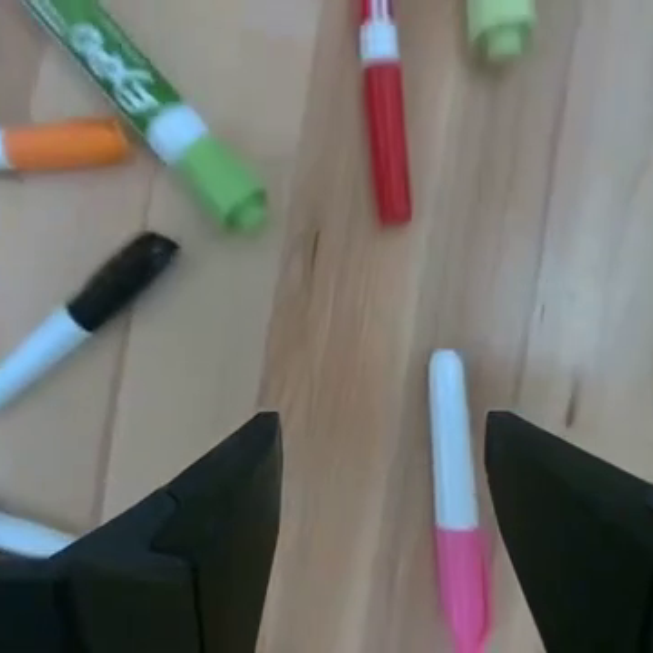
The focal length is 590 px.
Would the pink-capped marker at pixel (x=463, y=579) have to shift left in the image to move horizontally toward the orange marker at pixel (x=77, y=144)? Yes.
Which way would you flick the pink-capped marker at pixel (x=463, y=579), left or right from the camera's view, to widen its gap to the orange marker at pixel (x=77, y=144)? Right.
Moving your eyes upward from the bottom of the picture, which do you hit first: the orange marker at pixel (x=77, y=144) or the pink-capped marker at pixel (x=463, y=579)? The pink-capped marker.
